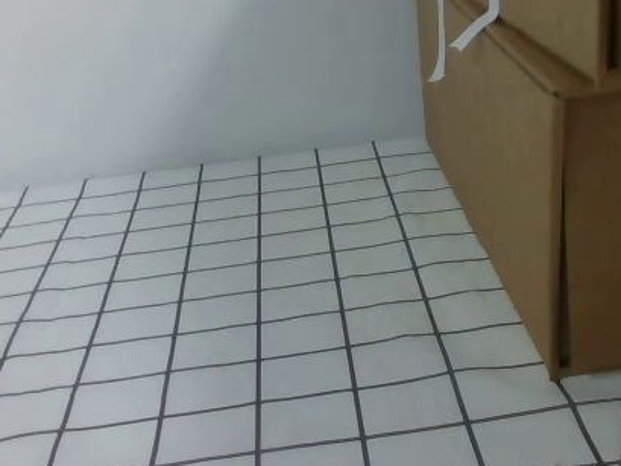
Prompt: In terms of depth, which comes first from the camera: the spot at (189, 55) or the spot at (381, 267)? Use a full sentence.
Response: Between the spot at (189, 55) and the spot at (381, 267), the one more in the foreground is the spot at (381, 267).

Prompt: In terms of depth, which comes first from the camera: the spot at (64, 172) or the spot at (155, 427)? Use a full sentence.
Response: Between the spot at (64, 172) and the spot at (155, 427), the one more in the foreground is the spot at (155, 427).

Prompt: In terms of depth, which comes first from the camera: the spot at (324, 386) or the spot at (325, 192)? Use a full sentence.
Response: Between the spot at (324, 386) and the spot at (325, 192), the one more in the foreground is the spot at (324, 386).

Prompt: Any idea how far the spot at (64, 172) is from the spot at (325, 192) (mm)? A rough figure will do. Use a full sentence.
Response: The distance separating the spot at (64, 172) and the spot at (325, 192) is roughly 219 millimeters.

